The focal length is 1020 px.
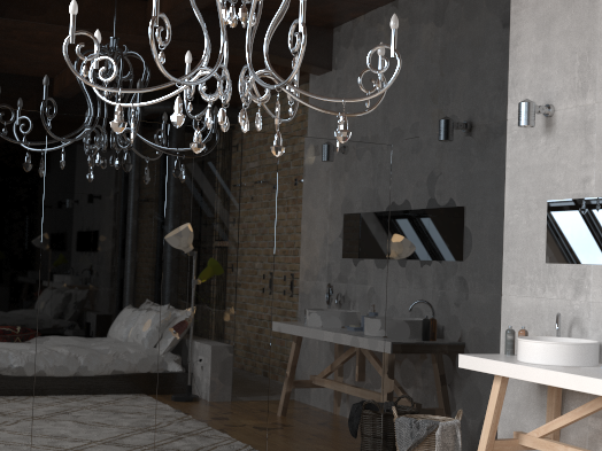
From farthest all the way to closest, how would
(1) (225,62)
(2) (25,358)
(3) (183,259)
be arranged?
1. (3) (183,259)
2. (2) (25,358)
3. (1) (225,62)

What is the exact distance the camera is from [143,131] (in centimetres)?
559

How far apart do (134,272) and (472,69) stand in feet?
8.27

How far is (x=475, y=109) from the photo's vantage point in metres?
6.46

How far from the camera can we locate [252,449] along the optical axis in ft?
19.1

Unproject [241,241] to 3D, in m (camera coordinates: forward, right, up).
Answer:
(5.81, -0.34, -0.09)

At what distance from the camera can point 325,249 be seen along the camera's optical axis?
6.02 m

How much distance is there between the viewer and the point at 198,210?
5712 millimetres

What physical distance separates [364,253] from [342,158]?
1.91ft

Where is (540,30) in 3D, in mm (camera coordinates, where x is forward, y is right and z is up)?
(6282, 1481, 1207)

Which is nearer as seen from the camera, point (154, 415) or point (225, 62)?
point (225, 62)

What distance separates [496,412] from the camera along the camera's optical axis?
18.7 ft

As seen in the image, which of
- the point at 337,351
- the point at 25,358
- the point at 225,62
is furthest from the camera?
the point at 337,351

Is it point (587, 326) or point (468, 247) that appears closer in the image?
point (587, 326)

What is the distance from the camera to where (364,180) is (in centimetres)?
614

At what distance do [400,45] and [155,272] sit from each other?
207 centimetres

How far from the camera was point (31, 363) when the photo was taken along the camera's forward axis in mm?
5330

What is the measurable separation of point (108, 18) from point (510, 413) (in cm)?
340

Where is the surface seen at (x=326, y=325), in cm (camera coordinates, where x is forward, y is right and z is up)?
(602, 15, -59)

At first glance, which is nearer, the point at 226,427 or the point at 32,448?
the point at 32,448

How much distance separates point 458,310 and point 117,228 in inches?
87.5

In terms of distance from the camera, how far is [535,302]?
6187mm

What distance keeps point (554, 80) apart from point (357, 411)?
7.59 ft
